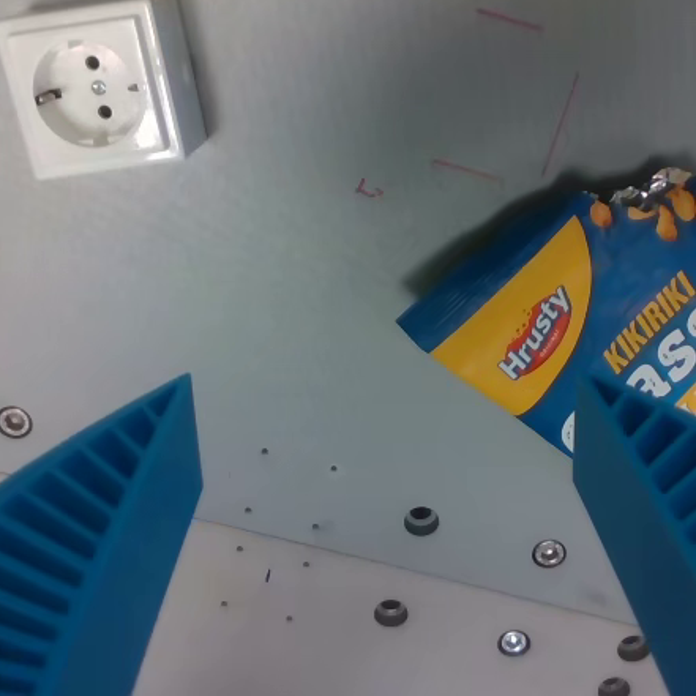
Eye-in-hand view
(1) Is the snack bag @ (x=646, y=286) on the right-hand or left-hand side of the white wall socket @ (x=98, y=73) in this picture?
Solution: Right.
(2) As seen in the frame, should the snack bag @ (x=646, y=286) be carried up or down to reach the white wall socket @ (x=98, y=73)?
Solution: Up.
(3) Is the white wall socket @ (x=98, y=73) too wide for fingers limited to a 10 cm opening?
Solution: No.
